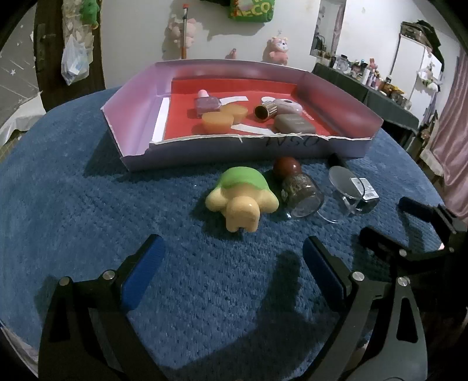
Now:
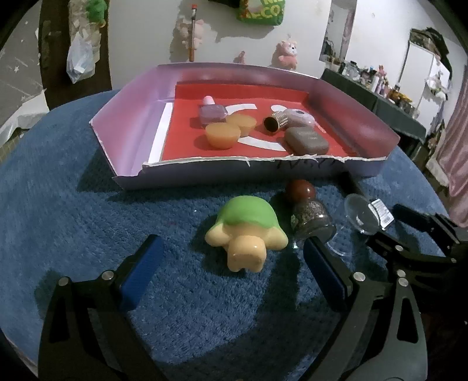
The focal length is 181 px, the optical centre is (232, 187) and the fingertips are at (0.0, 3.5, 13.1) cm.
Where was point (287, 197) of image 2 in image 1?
[276, 173]
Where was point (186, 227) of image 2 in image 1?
[187, 200]
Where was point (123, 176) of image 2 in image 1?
[130, 156]
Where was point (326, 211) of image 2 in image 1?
[312, 182]
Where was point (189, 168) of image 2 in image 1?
[190, 146]
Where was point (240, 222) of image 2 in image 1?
[235, 184]
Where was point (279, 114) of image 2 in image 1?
[268, 103]
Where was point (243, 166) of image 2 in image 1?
[237, 145]
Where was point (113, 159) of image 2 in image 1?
[120, 142]
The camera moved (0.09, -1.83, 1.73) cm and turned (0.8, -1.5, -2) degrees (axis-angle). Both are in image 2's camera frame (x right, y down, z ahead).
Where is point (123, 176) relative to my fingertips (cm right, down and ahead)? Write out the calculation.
Same point in image 1: (130, 156)
Lens distortion: too large to triangulate
Depth ≈ 11.5 cm
Right of the camera ≈ -8.0 cm
Down from the camera ≈ -0.8 cm
Offset = (right, down, depth) - fingertips = (-8.0, -0.8, 11.5) - (0.0, 3.5, 13.1) = (-8.0, -4.3, -1.6) cm
Is that point where the fingertips would close? no
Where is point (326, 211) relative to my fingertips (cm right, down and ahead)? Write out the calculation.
Same point in image 1: (312, 182)
Lens distortion: too large to triangulate
Depth ≈ 11.9 cm
Right of the camera ≈ 6.9 cm
Down from the camera ≈ 1.8 cm
Offset = (right, down, depth) - fingertips = (6.9, 1.8, 11.9) - (0.0, 3.5, 13.1) = (6.9, -1.7, -1.2) cm
Is that point where the fingertips would close? no
